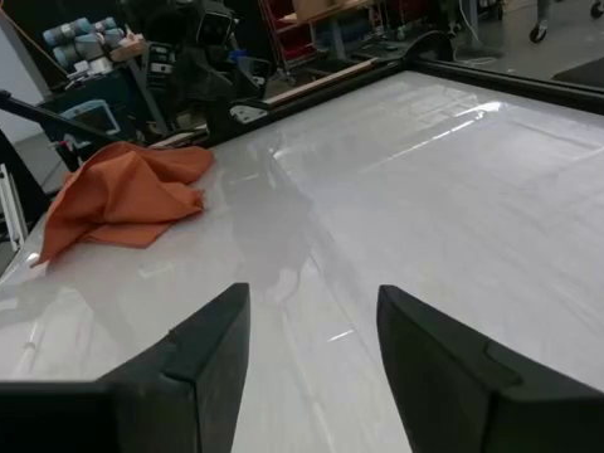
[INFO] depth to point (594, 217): 33 centimeters
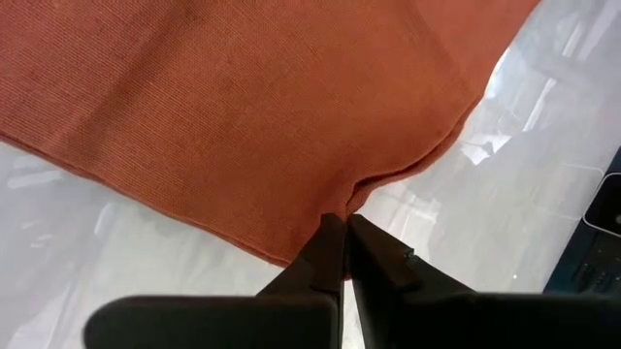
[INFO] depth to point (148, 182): 10 centimeters
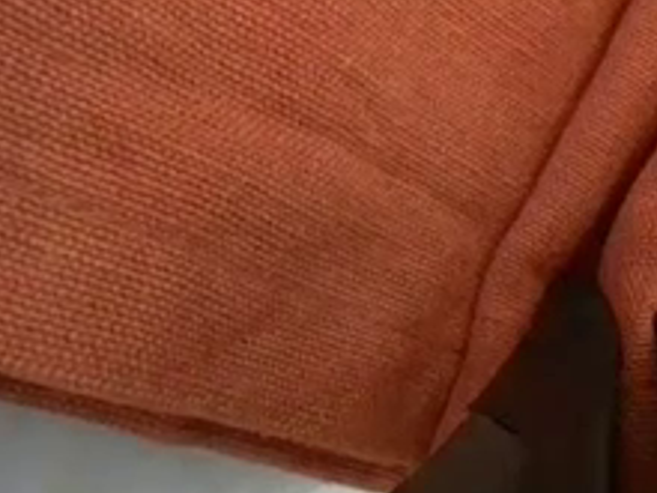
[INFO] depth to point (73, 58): 8 centimeters
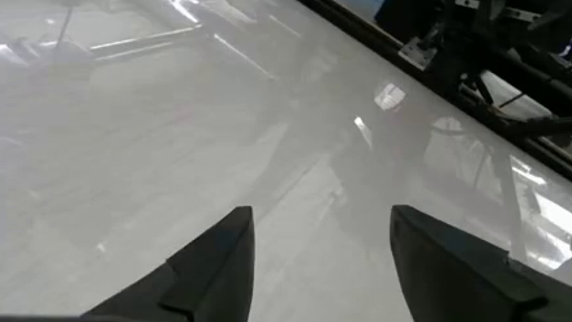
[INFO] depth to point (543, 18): 46 centimeters
